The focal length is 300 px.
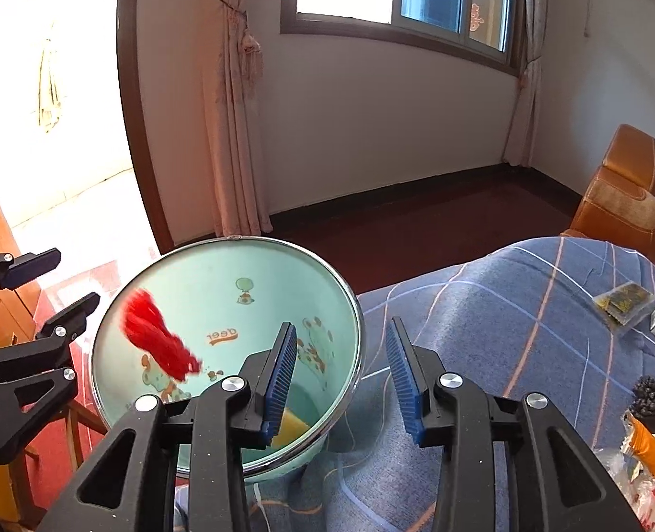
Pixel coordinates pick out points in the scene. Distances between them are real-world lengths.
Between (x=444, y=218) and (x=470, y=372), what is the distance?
1.48 meters

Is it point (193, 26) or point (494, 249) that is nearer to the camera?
point (193, 26)

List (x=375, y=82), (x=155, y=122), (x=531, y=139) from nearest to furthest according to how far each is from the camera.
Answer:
(x=155, y=122), (x=375, y=82), (x=531, y=139)

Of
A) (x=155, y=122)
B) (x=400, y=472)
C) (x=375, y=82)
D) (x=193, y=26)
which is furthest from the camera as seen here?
(x=375, y=82)

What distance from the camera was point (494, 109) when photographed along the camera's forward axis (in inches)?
62.21

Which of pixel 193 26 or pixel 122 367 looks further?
pixel 193 26

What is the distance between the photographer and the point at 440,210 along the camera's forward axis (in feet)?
5.13

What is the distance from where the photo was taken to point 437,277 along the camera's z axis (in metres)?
0.27

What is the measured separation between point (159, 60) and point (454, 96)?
1.47 m

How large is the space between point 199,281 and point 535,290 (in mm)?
323

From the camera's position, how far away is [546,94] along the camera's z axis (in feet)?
5.00

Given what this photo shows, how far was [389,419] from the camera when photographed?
0.16m

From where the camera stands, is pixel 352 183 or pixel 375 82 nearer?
pixel 375 82

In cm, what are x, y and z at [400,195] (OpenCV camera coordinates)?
(40.3, -39.1, 156.9)

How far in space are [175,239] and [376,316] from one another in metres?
0.99

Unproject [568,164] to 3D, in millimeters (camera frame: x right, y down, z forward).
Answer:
(1914, -789, 1663)

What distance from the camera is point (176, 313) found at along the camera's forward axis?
0.927 feet

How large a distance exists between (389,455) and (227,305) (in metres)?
0.24

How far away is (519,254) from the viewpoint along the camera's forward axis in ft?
0.83

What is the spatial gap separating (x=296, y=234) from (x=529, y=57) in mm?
2105

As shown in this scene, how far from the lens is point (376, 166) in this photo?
1382mm

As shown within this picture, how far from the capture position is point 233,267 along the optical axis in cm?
29.5

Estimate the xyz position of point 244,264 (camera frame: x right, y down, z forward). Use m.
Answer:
(-0.085, -0.002, 0.294)
